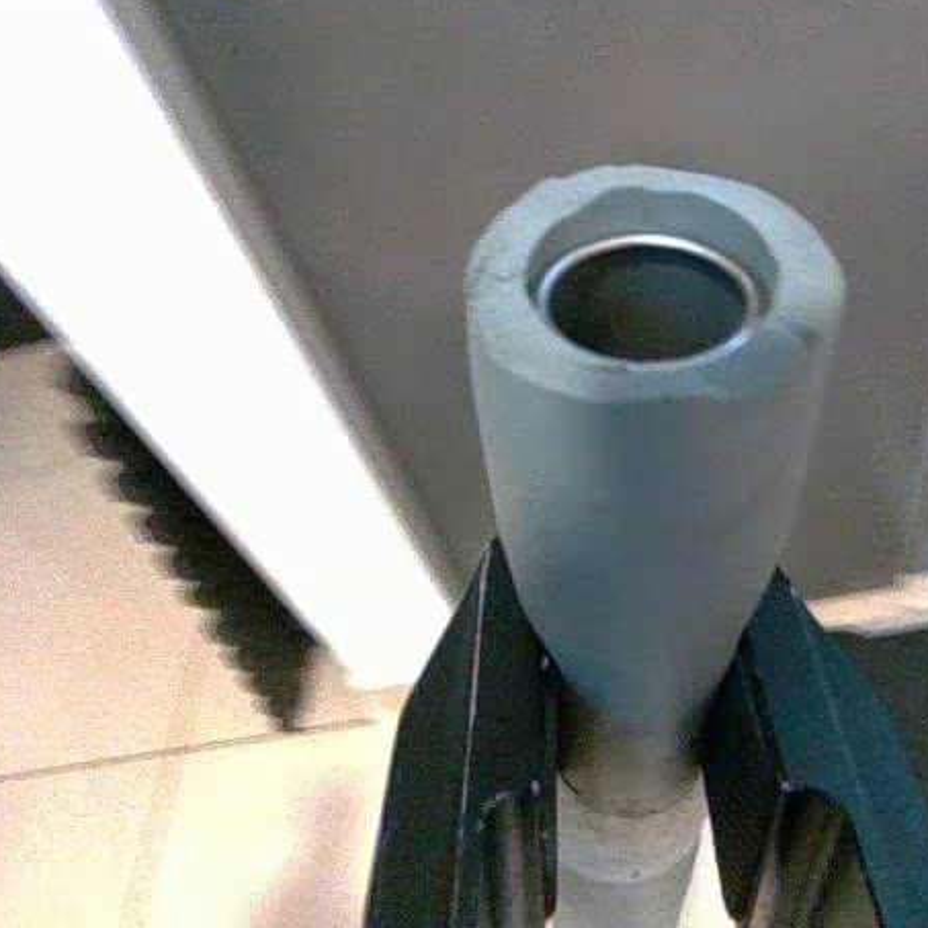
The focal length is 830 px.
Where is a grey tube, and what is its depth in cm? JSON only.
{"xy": [656, 308], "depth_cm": 6.9}
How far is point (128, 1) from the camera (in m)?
0.444
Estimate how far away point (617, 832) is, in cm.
9.5
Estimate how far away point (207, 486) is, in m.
0.650
